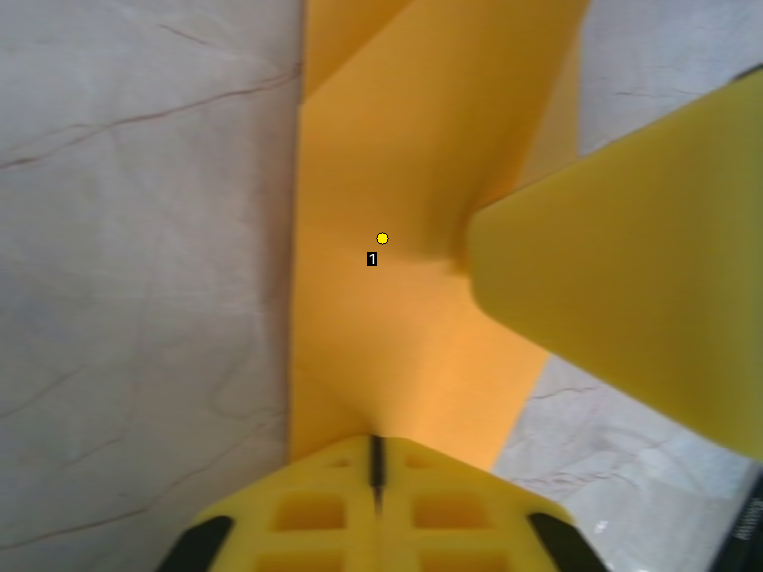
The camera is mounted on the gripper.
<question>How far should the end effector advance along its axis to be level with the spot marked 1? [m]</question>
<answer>0.017 m</answer>
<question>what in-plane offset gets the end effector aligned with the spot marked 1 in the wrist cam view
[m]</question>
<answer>right: 0.001 m, up: 0.041 m</answer>
